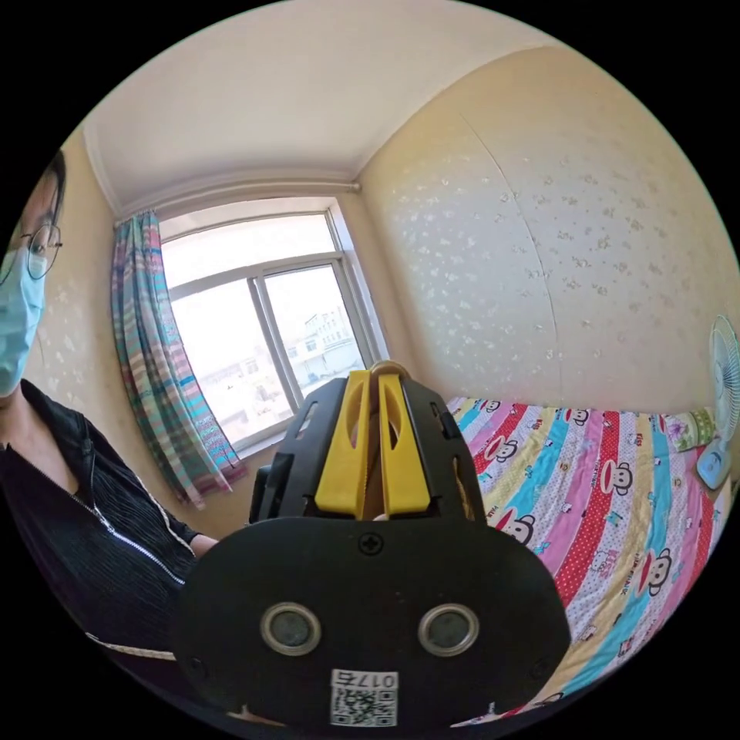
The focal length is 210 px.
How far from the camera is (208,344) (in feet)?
4.401

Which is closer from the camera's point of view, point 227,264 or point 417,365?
point 227,264

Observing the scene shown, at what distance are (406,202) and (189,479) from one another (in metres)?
2.541

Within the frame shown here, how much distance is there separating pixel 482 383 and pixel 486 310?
548 millimetres

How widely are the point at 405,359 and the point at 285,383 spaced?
1.060 meters

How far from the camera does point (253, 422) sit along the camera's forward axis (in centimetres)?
152.8

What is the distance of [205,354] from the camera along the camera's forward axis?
4.367 feet

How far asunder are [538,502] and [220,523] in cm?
201.8

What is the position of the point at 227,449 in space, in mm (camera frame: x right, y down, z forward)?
(-1000, 502, 1262)

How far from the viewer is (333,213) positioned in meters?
1.704

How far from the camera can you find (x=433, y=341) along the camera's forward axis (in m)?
1.759

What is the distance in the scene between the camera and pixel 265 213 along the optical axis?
1.455 m

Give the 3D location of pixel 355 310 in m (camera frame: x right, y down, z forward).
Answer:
(-0.139, -0.616, 1.925)

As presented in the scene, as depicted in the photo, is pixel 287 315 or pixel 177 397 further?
pixel 287 315

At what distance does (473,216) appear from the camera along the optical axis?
1038 millimetres

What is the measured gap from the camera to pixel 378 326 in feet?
6.076

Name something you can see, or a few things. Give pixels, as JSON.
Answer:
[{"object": "small pale-blue fan", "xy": [714, 464]}, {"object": "bright window", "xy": [261, 323]}, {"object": "striped curtain", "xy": [153, 370]}]
